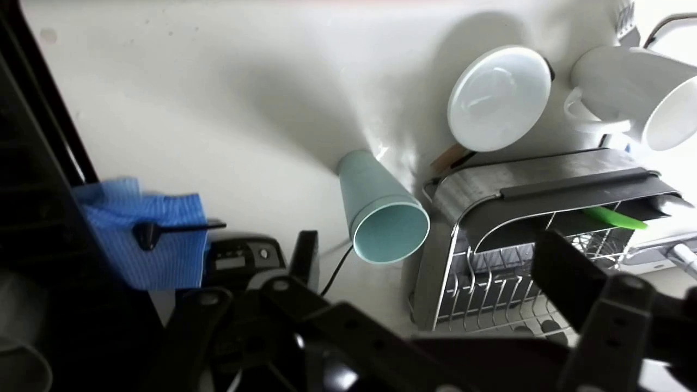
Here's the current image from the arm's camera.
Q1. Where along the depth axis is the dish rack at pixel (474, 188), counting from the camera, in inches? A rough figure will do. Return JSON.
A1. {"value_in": 19}

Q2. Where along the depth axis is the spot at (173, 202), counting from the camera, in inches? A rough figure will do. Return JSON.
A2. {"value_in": 19}

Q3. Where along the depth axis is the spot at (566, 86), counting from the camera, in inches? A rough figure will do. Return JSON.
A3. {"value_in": 22}

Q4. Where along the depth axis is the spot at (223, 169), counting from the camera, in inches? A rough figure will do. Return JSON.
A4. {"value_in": 19}

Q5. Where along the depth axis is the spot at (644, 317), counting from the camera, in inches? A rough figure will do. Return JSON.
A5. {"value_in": 4}

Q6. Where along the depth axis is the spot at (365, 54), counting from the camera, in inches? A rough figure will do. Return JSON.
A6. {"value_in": 18}

